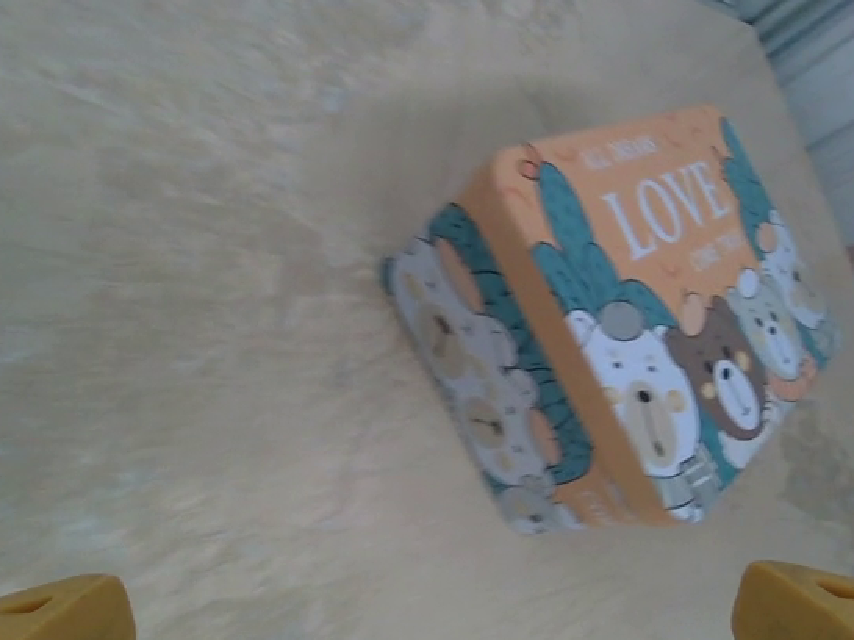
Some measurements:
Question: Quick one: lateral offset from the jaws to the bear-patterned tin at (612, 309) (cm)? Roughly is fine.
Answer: Right 6cm.

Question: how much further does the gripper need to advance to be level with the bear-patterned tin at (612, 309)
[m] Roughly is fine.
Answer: Roughly 0.11m.

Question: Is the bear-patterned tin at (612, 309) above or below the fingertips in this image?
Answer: Above.

